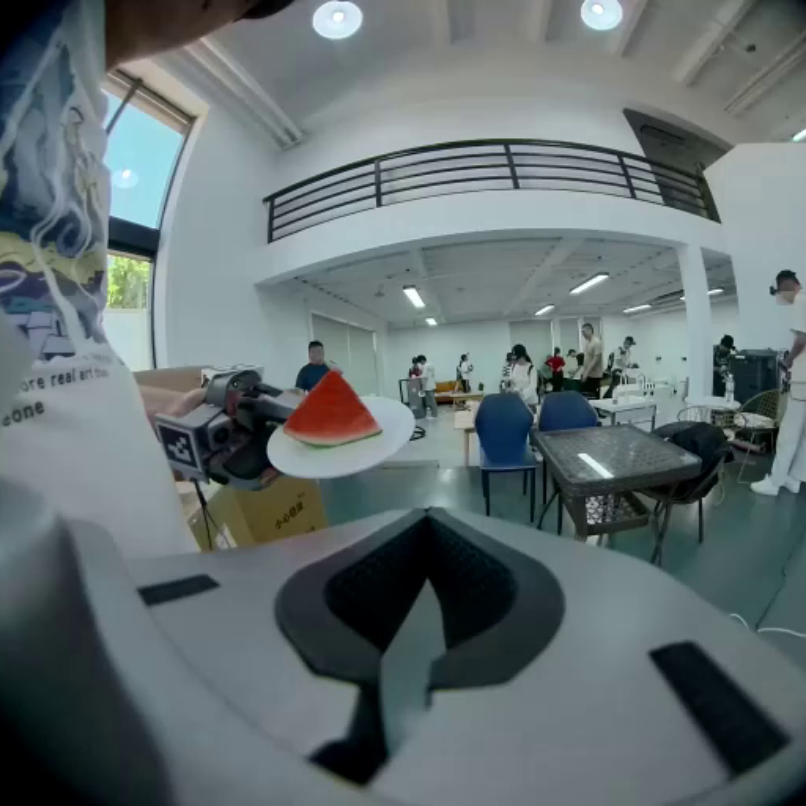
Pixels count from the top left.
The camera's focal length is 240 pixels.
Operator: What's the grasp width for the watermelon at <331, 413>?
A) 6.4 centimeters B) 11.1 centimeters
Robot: A) 6.4 centimeters
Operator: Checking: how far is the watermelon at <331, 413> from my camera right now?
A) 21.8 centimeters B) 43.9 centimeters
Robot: A) 21.8 centimeters
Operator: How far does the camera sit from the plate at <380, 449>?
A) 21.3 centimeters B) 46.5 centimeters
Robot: A) 21.3 centimeters
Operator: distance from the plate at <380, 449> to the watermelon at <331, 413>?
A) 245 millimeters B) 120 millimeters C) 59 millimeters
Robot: C) 59 millimeters
